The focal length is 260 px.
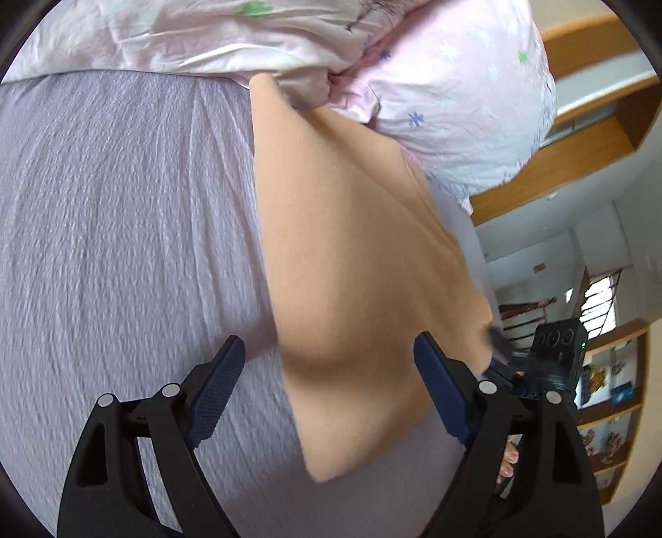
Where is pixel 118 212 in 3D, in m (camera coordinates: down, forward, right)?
(-0.028, 0.091, -0.103)

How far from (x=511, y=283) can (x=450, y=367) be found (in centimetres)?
424.7

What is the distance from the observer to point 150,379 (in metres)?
0.082

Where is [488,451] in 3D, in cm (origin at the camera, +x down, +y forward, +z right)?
(4.6, 4.3, 4.0)

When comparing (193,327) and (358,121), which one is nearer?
(193,327)

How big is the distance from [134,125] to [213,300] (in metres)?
0.120

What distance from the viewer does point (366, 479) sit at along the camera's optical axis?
0.455ft

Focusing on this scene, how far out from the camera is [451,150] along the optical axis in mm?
337

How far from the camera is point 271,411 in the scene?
0.382ft

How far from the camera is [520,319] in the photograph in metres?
3.024

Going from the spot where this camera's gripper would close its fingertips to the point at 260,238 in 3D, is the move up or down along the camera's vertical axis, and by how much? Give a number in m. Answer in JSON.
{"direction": "up", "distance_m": 0.053}

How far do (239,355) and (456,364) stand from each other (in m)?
0.091

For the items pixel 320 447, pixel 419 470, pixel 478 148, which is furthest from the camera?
pixel 478 148

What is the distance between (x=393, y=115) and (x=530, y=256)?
3923mm

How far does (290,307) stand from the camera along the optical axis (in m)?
0.138

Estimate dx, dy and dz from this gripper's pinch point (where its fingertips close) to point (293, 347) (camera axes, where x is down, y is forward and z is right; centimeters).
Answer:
(0.7, 0.3, -1.9)

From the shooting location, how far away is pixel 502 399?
0.061 m

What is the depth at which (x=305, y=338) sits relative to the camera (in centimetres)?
13.5

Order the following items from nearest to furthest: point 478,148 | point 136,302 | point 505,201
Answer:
point 136,302, point 478,148, point 505,201

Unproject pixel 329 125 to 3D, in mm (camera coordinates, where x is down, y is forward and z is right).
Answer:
(-144, 226, 0)

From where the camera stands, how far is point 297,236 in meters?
0.144

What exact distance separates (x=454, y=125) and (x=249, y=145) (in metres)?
0.280

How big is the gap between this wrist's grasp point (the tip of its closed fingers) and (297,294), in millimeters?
29

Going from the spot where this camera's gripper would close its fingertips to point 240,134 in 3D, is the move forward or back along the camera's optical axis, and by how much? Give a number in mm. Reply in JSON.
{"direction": "forward", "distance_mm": 30}

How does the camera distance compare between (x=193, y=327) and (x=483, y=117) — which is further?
(x=483, y=117)

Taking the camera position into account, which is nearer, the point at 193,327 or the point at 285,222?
the point at 193,327

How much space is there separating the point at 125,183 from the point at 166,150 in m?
0.034
